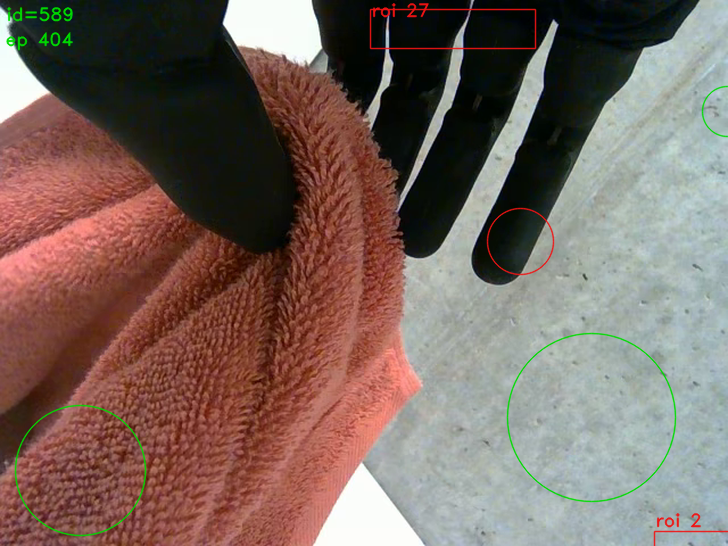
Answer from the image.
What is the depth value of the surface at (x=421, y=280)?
Roughly 70.8cm from the viewpoint.

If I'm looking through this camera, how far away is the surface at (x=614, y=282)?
The camera is 58.4cm from the surface at (x=614, y=282).

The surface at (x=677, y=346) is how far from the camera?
Somewhere near 54.0cm.

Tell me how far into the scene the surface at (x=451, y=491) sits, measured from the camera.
The depth is 63.0cm.

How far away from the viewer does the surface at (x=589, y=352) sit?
I'd estimate 58.2cm.

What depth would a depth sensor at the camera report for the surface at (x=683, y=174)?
The camera is 57.0cm from the surface at (x=683, y=174).

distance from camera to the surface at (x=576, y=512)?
It's 55.7cm away.

